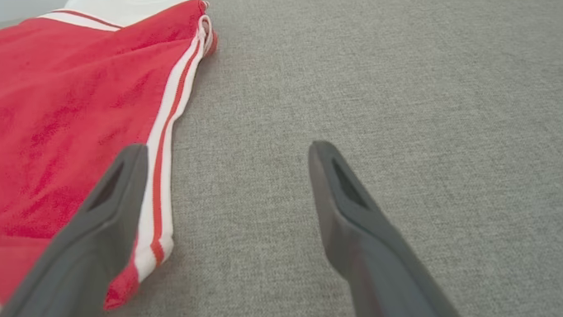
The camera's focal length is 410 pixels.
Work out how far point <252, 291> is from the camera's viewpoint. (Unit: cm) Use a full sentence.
In camera coordinates, point <252, 291> has a depth of 15.2 centimetres.
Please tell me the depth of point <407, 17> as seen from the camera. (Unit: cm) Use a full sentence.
From where the picture was taken, point <407, 17> is about 29.8 centimetres away.
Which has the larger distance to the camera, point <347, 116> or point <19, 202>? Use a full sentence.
Comparing point <19, 202> and point <347, 116>, the more distant object is point <347, 116>.
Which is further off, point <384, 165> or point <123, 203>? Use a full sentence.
Between point <384, 165> and point <123, 203>, the object deeper in the scene is point <384, 165>.
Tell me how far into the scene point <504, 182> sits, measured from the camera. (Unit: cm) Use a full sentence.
Judging by eye, point <504, 182> is 18.4 centimetres from the camera.
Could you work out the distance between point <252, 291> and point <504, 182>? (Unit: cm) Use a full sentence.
Taking depth into account, point <252, 291> and point <504, 182> are 11.9 centimetres apart.
